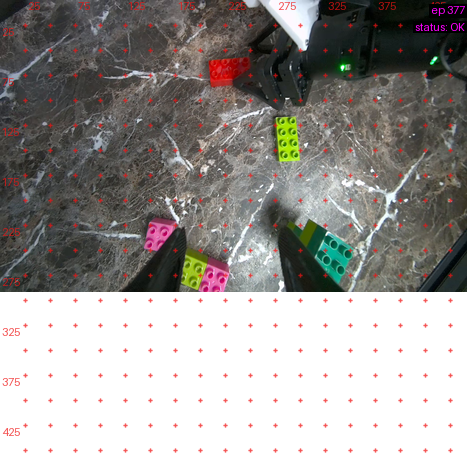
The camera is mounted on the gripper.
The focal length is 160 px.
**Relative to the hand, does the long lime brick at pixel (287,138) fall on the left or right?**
Right, no doubt.

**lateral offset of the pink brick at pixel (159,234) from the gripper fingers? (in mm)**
Roughly 92 millimeters left for the pink brick at pixel (159,234).

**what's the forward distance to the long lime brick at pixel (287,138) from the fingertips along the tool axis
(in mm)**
162 millimeters along the approach axis.

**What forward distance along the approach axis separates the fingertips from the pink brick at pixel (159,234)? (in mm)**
About 78 millimeters.

